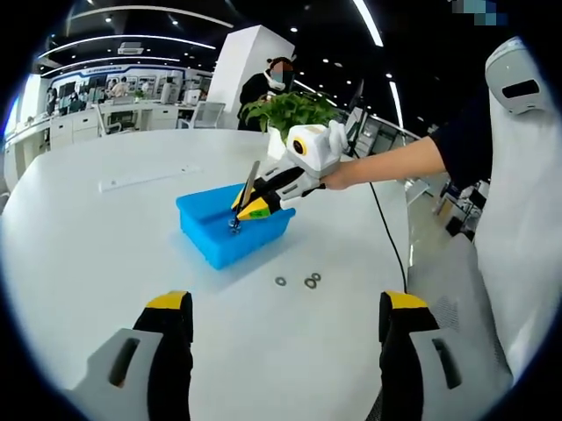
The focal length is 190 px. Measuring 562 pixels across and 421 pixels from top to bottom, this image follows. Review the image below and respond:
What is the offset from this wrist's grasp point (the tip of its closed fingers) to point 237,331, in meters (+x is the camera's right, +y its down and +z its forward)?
(-0.054, 0.071, 0.048)

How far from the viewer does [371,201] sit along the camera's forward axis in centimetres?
69.4

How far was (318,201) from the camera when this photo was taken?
522mm

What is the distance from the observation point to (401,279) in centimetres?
31.8

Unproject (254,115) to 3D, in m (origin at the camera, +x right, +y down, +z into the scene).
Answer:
(-0.117, -0.368, 0.638)

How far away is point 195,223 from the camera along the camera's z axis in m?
0.219

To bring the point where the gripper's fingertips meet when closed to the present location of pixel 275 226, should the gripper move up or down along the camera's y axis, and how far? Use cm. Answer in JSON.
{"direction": "up", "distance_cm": 3.4}

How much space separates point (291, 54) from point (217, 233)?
4242mm

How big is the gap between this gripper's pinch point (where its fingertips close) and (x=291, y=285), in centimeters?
13.7

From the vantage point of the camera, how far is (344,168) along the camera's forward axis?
0.300 m

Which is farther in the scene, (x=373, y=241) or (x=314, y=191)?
(x=314, y=191)

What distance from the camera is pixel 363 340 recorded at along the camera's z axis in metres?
0.185

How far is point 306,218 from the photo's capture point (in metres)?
0.418

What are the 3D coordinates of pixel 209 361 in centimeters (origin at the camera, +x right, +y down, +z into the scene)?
(-7.3, 14.5, 12.4)

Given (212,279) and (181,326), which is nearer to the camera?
(181,326)

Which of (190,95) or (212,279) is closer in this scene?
(212,279)

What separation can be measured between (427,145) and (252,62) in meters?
3.403

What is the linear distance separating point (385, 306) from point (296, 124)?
2.264ft

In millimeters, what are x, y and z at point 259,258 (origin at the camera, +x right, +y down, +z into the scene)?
(-38, 71, 272)

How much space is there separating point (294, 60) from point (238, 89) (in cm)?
181.9

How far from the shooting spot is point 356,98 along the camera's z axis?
1.585 metres

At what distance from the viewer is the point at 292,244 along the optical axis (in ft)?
1.068

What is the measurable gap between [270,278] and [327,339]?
11.4 centimetres

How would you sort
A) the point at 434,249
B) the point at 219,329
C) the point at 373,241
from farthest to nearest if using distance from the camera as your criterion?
the point at 434,249 → the point at 373,241 → the point at 219,329

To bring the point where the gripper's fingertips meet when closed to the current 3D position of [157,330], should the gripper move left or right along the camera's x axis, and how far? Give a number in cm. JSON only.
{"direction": "left", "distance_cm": 6.0}

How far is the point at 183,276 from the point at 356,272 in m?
0.281

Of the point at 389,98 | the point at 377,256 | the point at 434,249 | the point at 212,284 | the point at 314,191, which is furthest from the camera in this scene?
the point at 389,98
